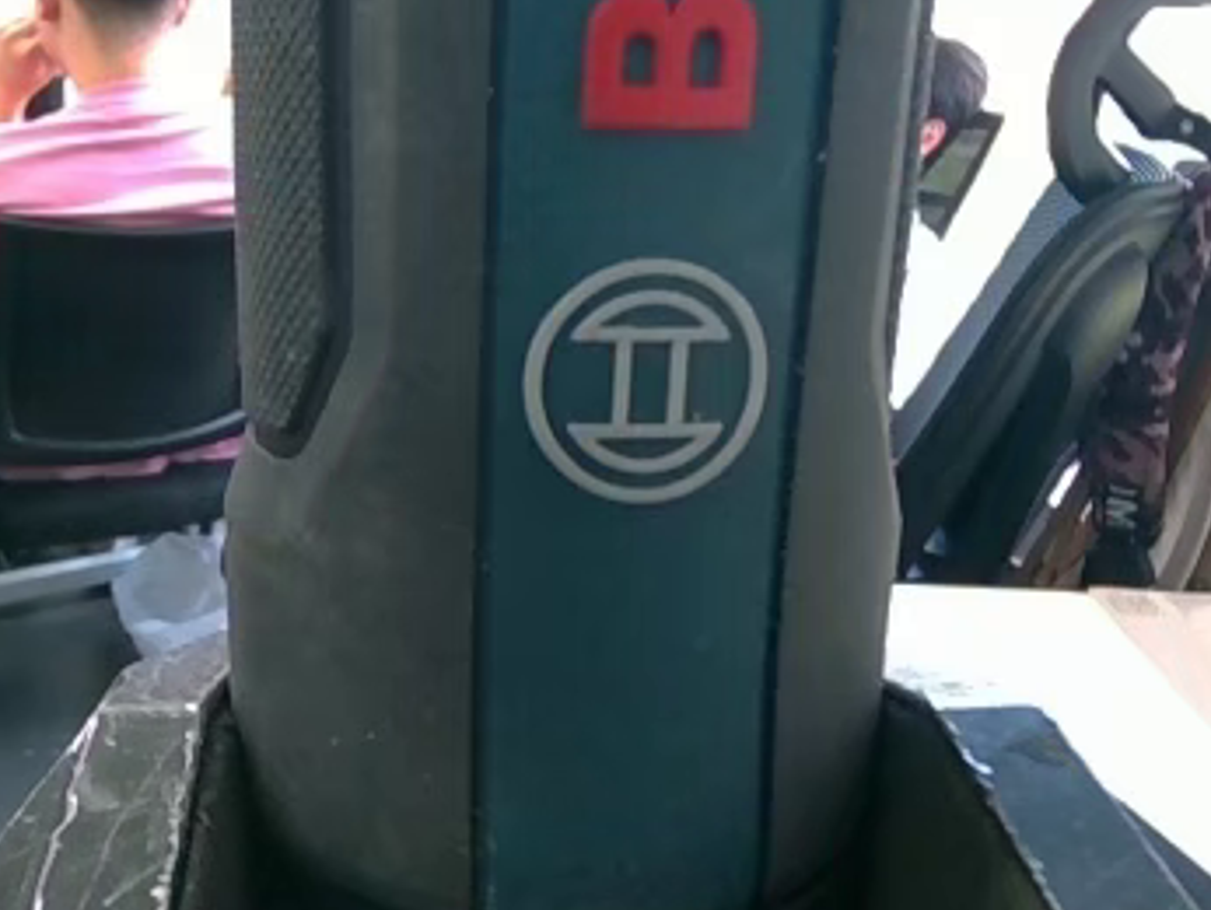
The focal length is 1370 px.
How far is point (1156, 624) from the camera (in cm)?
62.6
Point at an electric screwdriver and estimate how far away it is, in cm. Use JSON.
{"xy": [575, 64], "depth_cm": 6.0}
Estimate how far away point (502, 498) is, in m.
0.066
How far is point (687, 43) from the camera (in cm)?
6.1
